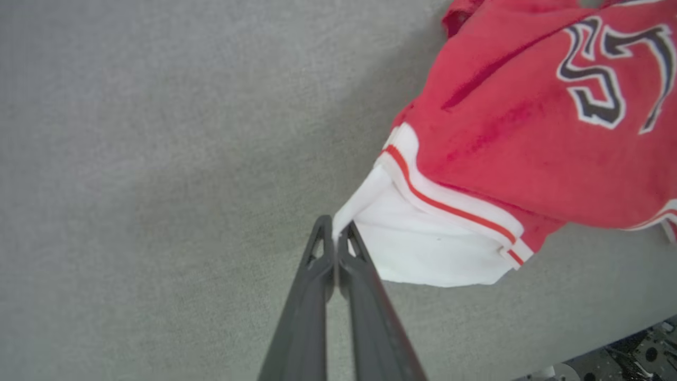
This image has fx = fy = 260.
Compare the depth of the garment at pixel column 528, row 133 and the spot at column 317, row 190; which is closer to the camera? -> the garment at pixel column 528, row 133
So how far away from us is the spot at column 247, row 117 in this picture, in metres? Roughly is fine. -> 0.18 metres
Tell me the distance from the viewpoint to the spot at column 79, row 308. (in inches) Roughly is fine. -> 7 inches
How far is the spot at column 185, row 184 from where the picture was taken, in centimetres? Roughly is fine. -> 18 centimetres
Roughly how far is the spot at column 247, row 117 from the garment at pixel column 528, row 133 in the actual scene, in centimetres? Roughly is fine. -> 17 centimetres
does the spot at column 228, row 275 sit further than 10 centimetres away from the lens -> yep
